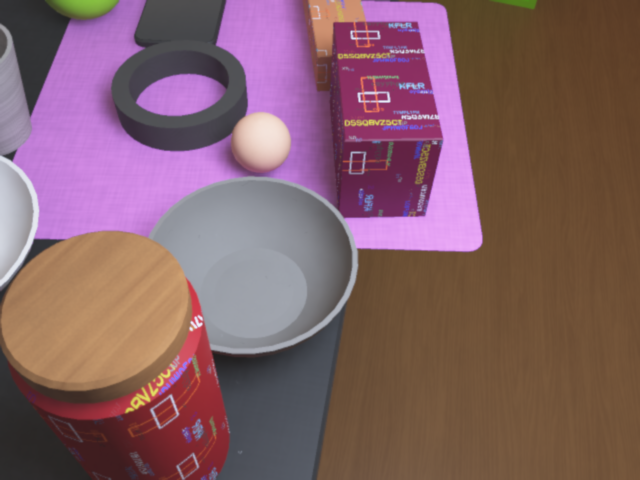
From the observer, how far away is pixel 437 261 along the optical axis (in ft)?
4.040

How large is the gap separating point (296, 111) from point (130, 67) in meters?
0.133

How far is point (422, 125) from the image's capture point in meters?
0.408

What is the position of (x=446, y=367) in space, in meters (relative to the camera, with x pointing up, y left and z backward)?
(-0.212, -0.211, -1.102)

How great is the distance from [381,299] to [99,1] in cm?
75.4

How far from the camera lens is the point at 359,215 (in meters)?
0.457

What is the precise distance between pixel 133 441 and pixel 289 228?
0.203m

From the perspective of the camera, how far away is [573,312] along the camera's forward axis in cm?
117.2

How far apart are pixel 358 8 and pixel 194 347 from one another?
0.386 m

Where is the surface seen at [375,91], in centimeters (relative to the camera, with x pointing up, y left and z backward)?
(9.6, -3.6, -42.6)

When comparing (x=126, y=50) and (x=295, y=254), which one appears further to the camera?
(x=126, y=50)

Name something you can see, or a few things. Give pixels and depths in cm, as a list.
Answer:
- ball (260,142): 45.1 cm

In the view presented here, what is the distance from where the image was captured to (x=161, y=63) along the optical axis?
0.532 meters

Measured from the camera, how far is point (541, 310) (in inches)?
46.17

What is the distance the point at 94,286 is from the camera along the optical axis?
0.245 metres

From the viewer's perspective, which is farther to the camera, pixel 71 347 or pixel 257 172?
pixel 257 172

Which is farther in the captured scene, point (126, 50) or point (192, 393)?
point (126, 50)

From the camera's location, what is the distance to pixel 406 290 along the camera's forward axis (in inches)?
46.90
